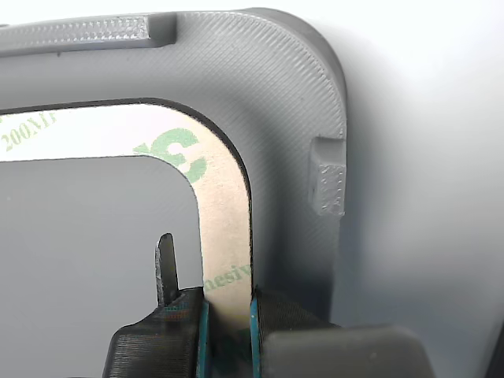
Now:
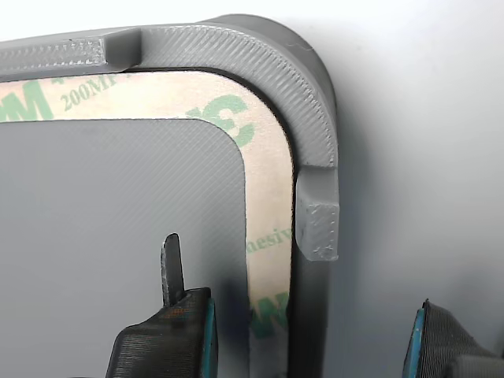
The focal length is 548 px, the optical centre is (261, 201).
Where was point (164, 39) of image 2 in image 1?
[196, 23]
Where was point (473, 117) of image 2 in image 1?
[470, 108]
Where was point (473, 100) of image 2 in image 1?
[470, 93]
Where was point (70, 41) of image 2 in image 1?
[117, 18]
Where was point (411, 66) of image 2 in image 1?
[414, 60]
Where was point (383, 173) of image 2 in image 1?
[387, 157]
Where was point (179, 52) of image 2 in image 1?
[210, 34]
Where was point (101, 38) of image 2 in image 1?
[146, 16]
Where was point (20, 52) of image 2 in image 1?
[70, 26]
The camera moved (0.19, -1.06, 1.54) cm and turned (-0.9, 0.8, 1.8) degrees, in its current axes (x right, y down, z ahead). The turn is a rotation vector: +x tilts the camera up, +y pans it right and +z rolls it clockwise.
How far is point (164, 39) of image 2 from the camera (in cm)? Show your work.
Same point in image 1: (196, 23)
Lens distortion: too large to triangulate
Estimated depth ≈ 11.0 cm
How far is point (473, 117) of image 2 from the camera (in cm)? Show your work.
Same point in image 1: (470, 108)
Lens distortion: too large to triangulate
Estimated depth ≈ 16.1 cm
